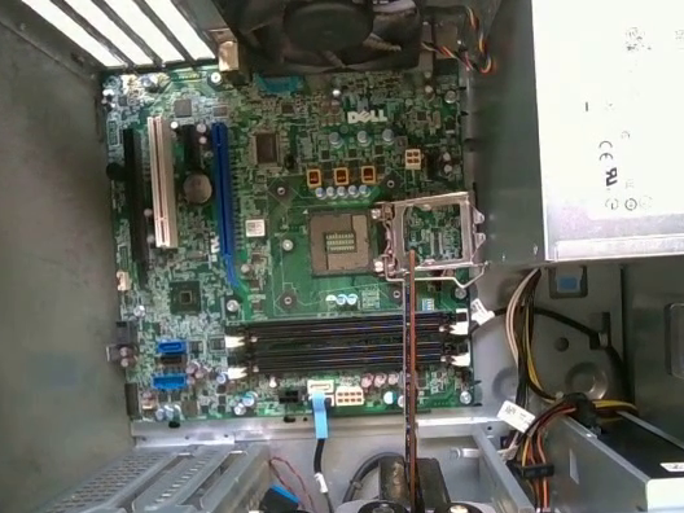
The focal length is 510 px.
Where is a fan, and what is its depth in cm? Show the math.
Location: (288, 38)
Edges: (237, 37), (420, 37)
Apparent span = 420 - 237 = 183 px
Actual span ≈ 9.1 cm
Depth = focal length * actual span / apparent span = 510 * 9.1 / 183 = 25.4 cm
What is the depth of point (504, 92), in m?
0.26
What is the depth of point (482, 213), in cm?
33.5
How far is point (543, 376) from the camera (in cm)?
35.9
